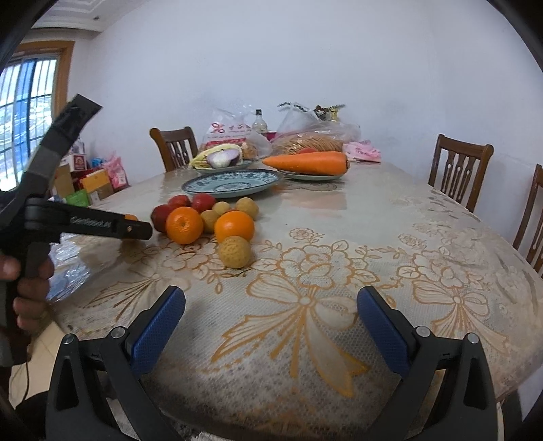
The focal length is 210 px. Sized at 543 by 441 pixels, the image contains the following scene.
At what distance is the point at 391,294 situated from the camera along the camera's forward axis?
0.12 m

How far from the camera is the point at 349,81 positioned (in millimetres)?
1014

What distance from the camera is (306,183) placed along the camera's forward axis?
0.39 metres

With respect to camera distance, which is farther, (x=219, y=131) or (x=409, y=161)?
(x=409, y=161)

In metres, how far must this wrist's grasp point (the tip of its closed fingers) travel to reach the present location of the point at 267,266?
0.03

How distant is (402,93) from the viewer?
0.96 m

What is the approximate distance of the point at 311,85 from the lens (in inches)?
42.27

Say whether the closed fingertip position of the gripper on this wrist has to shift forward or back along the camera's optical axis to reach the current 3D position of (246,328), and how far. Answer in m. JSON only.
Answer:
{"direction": "back", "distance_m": 0.024}

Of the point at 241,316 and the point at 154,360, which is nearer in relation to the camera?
the point at 154,360

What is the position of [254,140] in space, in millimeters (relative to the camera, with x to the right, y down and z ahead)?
(-66, -317, 714)

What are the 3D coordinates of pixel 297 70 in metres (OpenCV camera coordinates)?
(0.158, -0.999, 1.039)

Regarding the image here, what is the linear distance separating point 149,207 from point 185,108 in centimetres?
133.0

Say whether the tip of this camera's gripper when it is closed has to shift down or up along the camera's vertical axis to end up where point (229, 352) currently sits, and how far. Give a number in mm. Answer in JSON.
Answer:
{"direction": "down", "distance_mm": 26}

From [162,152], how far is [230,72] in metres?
0.77

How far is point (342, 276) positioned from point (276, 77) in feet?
4.49

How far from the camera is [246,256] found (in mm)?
150

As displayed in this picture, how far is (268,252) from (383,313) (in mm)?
112

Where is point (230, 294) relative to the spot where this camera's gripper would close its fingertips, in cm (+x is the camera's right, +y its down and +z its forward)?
(-2.9, 0.7, 0.1)

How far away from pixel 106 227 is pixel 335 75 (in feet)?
4.63

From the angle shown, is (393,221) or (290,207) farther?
(290,207)

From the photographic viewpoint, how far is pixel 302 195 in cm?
31.6

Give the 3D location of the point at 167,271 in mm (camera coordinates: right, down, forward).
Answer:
(-85, 35, 152)

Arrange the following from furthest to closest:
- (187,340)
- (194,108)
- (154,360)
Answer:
(194,108) > (187,340) > (154,360)

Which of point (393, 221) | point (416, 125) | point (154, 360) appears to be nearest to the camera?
point (154, 360)

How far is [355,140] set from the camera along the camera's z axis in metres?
0.76

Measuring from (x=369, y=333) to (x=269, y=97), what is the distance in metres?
1.39

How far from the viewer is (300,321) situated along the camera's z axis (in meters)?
0.11
